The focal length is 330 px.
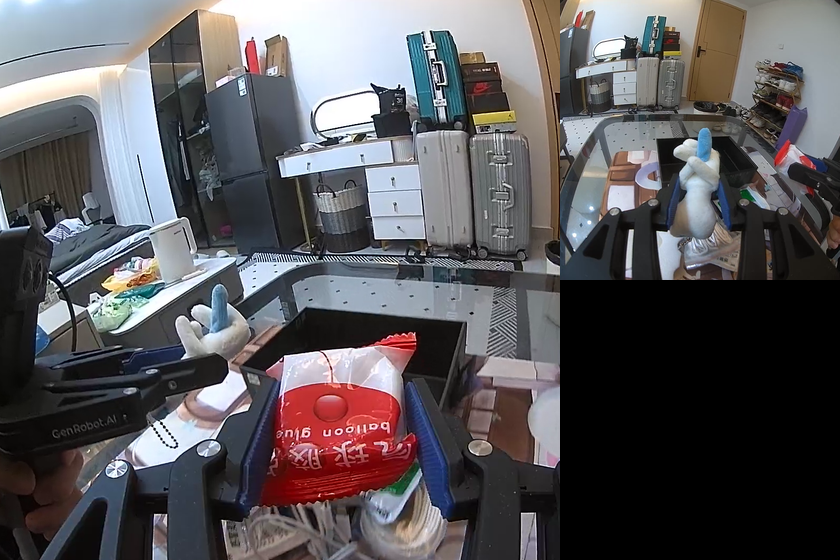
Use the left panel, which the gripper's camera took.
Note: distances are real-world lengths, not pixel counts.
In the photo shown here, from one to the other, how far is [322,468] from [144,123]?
370.1cm

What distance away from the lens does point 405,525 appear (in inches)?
5.88

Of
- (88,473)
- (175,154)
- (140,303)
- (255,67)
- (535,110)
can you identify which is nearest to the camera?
(88,473)

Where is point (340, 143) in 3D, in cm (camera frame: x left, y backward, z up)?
(-36.4, -198.4, 91.2)

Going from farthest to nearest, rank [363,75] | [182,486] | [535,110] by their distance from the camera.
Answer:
1. [363,75]
2. [535,110]
3. [182,486]

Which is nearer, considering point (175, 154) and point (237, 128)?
point (237, 128)

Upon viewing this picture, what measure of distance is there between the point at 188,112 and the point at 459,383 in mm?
3107

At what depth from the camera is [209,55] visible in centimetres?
230.6

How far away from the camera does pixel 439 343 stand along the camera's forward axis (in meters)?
0.28

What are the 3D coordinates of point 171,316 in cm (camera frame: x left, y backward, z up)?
(36.6, -104.2, -11.4)

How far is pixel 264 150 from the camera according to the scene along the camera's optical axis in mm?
2266

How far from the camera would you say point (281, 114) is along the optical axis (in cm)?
234.4

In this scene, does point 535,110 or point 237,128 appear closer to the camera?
point 535,110

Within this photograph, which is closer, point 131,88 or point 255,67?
point 255,67

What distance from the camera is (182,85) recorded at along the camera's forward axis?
8.406 ft

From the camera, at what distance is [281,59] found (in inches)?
89.93

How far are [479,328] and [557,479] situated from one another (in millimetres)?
382

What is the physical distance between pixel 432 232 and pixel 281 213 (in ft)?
3.72

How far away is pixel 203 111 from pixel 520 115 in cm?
250.4

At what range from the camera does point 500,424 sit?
21.5 centimetres

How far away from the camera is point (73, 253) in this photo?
181.6 centimetres

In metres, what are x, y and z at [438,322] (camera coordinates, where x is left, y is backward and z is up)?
(-0.144, -0.271, -0.038)

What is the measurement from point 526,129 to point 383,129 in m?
0.99
